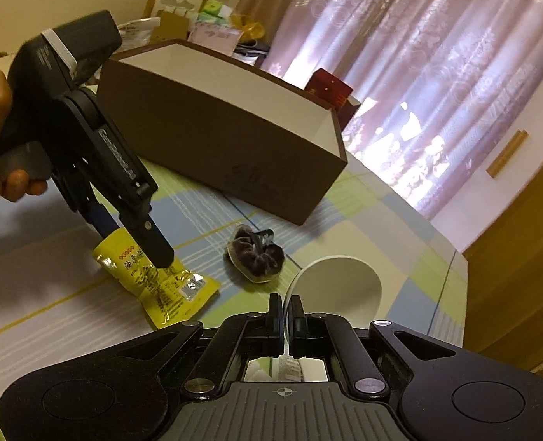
The point at <360, 180> lies at roughly 0.622 meters from the camera.
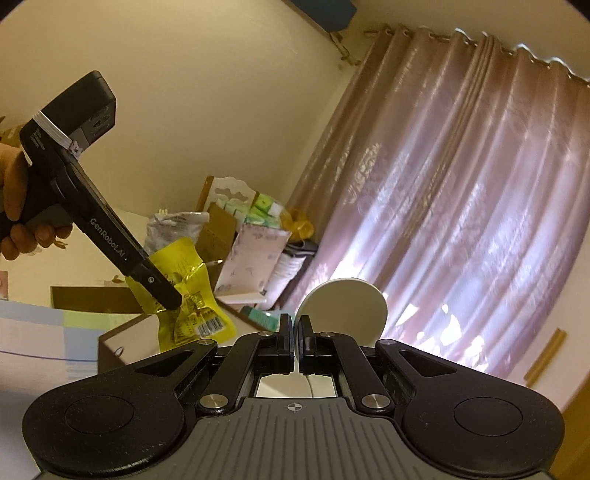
The point at <440, 140> lies at roughly 1.332 meters from the camera.
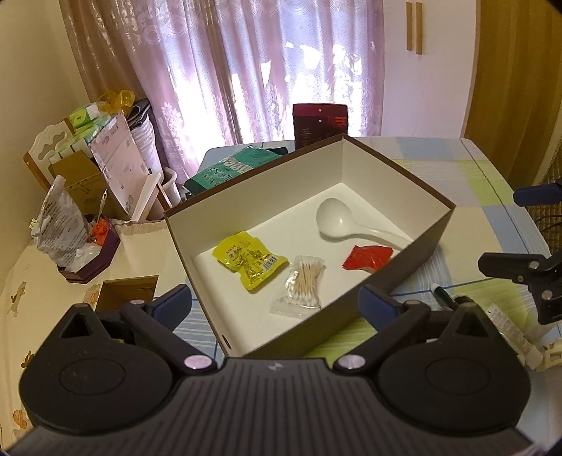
The point at <475, 234> lies at roughly 0.393 meters from the camera.
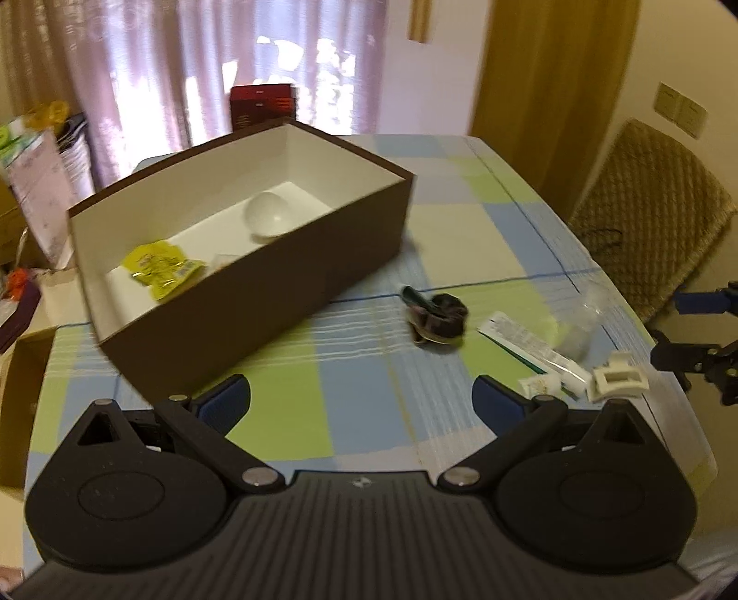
The point at <573, 251> lies at roughly 0.484 meters from the camera.
